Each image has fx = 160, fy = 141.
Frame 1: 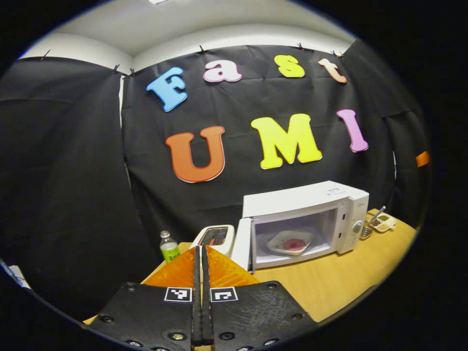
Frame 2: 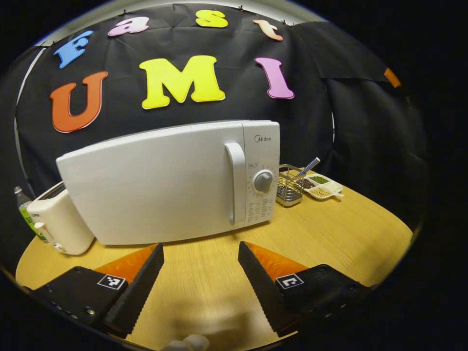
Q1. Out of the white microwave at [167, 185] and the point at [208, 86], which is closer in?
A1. white microwave at [167, 185]

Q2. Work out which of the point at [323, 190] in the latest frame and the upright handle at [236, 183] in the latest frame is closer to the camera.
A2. upright handle at [236, 183] in the latest frame

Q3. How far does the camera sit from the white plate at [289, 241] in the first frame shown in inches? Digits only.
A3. 19.5

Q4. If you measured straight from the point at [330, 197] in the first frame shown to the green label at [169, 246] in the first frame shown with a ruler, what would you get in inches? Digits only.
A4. 20.1

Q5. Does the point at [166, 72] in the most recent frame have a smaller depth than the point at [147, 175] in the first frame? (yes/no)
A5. Yes

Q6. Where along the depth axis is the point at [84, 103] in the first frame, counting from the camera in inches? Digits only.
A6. 16.2

